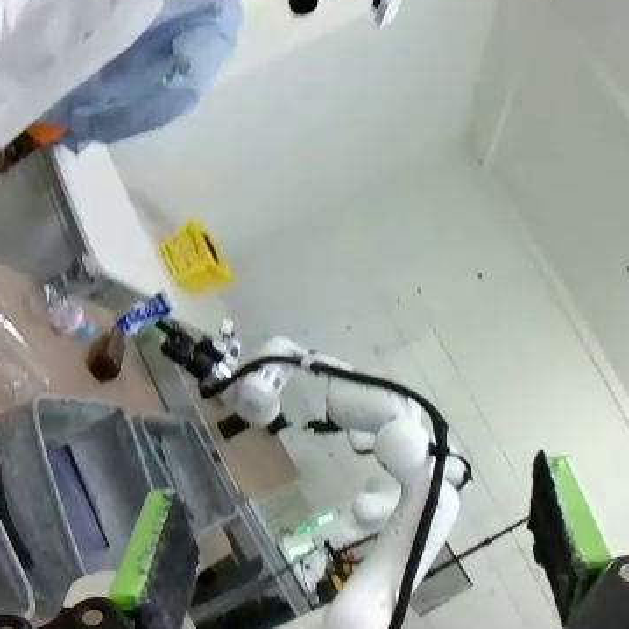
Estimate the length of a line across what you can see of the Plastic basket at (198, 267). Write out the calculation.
True span ≈ 27.3 cm
Edges: (175, 231), (211, 287)
Span in the image = √((211 - 175)² + (287 - 231)²) = 67 px
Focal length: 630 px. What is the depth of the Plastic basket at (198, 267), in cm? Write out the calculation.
Depth = focal length · true span / span in the image = 630 · 27.3 / 67 = 256.7 cm
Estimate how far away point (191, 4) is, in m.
1.25
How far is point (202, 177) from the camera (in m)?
3.00
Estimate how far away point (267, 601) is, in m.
2.59
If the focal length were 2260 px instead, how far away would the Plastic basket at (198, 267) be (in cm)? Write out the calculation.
Depth = focal length · true span / span in the image = 2260 · 27.3 / 67 = 920.9 cm
